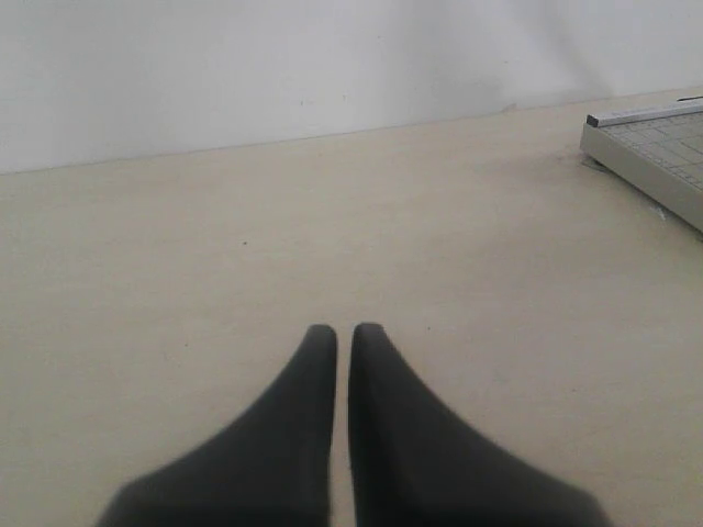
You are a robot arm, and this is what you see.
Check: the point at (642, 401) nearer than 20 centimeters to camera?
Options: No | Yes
No
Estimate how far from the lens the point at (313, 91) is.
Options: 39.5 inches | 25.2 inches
25.2 inches
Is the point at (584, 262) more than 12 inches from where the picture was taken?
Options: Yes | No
Yes
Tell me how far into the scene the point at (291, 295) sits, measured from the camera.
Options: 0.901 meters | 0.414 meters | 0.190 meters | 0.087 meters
0.414 meters
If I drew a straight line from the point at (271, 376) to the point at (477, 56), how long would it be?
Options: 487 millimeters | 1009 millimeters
487 millimeters
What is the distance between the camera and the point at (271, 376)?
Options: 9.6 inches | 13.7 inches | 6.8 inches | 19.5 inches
13.7 inches
